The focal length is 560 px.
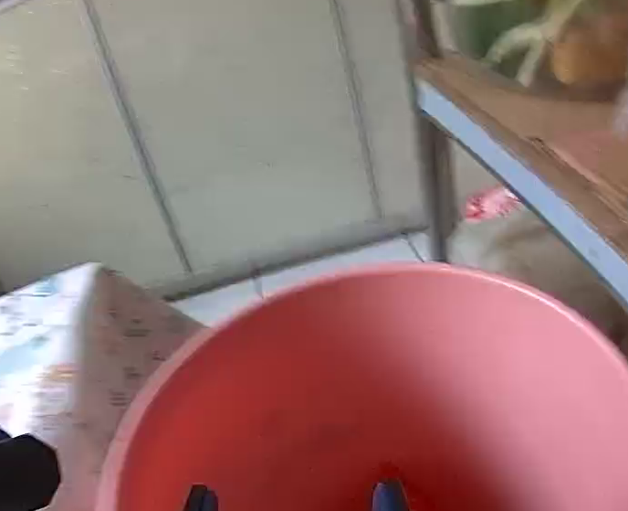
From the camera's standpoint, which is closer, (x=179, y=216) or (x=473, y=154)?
(x=473, y=154)

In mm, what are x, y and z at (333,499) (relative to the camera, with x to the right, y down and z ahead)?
(14, 160, 347)

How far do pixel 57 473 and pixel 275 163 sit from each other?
955mm

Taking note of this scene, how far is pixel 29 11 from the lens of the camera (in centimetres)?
80.9

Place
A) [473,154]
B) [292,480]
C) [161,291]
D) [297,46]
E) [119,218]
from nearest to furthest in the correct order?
[292,480]
[473,154]
[297,46]
[119,218]
[161,291]

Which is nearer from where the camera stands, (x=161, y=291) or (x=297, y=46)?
(x=297, y=46)

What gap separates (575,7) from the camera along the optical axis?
12.89 inches

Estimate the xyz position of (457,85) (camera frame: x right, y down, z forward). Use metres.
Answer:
(0.115, -0.140, 0.433)

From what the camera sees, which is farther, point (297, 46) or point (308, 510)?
point (297, 46)

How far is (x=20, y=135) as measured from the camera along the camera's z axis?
91.5 cm

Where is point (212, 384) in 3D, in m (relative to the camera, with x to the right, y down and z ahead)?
(-0.051, 0.064, 0.273)

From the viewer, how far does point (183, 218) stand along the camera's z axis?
3.522ft

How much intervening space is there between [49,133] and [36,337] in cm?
73.3

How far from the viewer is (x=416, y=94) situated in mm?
530

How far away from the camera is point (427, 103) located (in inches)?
19.99

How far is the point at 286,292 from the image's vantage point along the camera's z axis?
11.27 inches

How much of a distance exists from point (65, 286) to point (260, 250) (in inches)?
31.40

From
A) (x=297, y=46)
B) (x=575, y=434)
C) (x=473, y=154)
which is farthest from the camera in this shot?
(x=297, y=46)

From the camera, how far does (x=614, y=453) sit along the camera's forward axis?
202 millimetres

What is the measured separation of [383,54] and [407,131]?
0.16 metres

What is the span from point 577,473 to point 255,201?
2.968ft

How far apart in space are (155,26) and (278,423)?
78.7 cm

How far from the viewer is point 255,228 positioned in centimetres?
112.0
